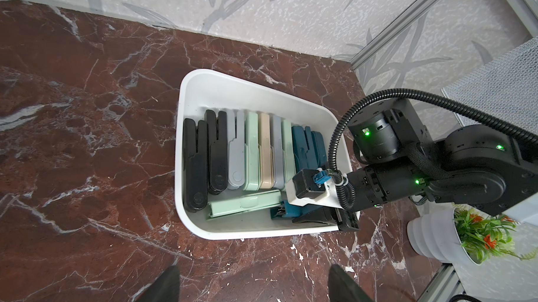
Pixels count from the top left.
How far must I push the gripper forward so the fingertips line up with the white storage box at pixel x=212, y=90? No need to be exact.
=> 311 mm
what correction lines the end effector up with the white storage box? horizontal and vertical
No need to be exact.
=> Left by 74 mm and up by 37 mm
